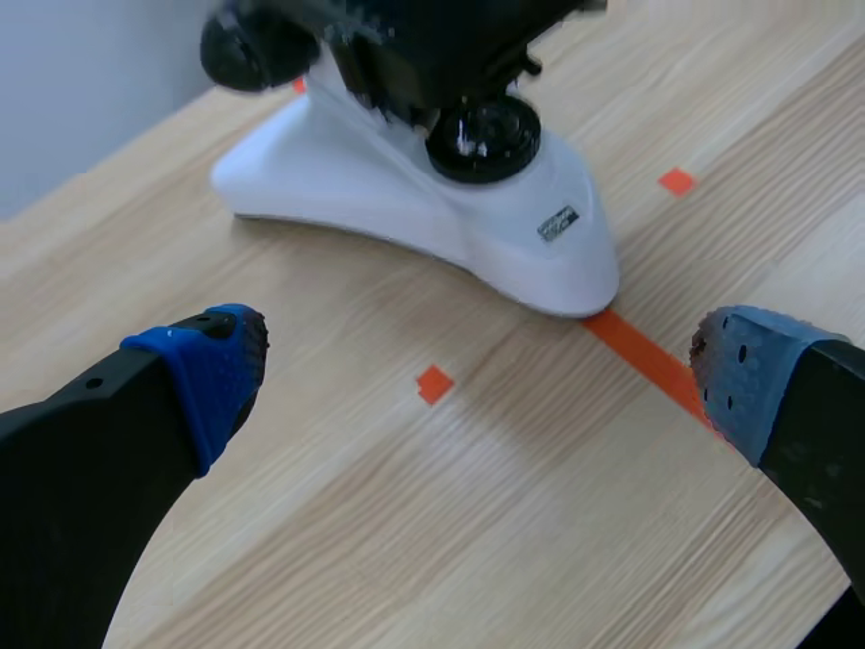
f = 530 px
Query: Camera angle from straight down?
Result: about 32 deg
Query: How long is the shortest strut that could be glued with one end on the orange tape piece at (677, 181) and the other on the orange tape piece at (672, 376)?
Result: about 10.2 centimeters
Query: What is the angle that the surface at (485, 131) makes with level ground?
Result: about 14 deg
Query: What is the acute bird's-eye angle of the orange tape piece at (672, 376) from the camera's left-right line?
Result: about 50 deg
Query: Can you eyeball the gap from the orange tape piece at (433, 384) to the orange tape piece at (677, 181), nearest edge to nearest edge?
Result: about 19.6 centimeters
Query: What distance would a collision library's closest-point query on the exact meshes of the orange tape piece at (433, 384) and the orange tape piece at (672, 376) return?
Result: about 8.6 centimeters
